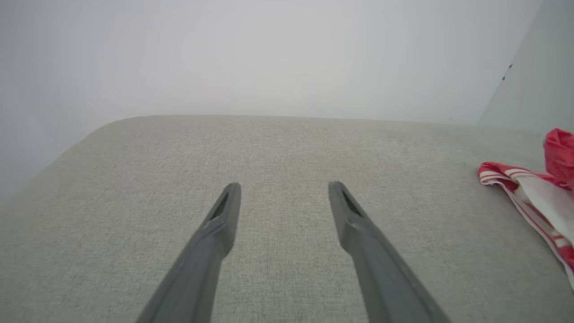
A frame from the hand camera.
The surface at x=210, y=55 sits 54.5 centimetres from the camera.
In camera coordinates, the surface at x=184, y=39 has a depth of 52.1 centimetres.
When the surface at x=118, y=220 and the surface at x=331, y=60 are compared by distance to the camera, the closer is the surface at x=118, y=220.
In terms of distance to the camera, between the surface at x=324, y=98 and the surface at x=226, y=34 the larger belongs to the surface at x=324, y=98.
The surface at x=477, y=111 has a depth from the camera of 68.0 centimetres.
